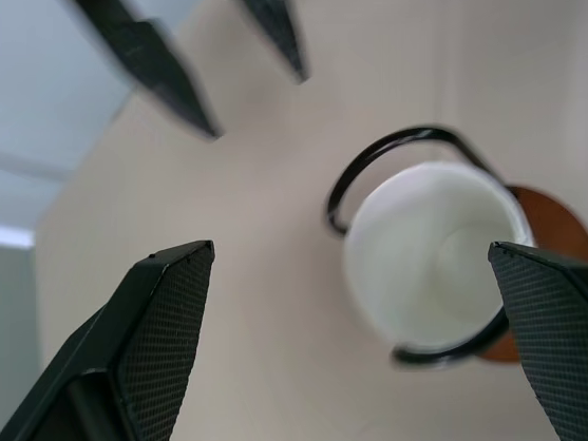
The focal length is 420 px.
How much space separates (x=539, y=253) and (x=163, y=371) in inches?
3.13

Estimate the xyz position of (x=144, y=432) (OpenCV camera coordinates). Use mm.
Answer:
(-24, 33, 65)

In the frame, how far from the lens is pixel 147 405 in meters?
0.066

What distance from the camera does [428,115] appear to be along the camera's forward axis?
0.268m

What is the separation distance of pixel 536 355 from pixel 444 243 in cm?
15.2

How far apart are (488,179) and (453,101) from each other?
11.9 cm

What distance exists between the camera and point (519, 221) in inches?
6.04

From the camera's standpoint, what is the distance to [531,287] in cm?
8.5

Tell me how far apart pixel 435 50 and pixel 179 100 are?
191 millimetres

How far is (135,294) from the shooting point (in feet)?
0.228

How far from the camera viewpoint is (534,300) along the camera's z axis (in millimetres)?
84

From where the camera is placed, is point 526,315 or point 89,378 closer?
point 89,378

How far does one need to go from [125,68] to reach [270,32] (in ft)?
0.174

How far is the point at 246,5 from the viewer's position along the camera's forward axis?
0.133m

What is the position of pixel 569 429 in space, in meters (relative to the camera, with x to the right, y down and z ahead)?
(0.050, 0.038, 0.072)

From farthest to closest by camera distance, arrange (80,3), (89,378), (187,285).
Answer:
1. (80,3)
2. (187,285)
3. (89,378)

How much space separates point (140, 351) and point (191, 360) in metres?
0.026

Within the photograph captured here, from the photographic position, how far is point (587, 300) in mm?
68

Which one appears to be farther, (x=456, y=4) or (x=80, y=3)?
(x=456, y=4)

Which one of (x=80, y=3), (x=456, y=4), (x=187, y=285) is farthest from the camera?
(x=456, y=4)

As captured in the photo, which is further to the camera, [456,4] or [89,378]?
[456,4]

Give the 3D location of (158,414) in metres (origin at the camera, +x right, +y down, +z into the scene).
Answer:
(-0.023, 0.033, 0.071)

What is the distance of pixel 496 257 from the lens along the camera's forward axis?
10.2 centimetres
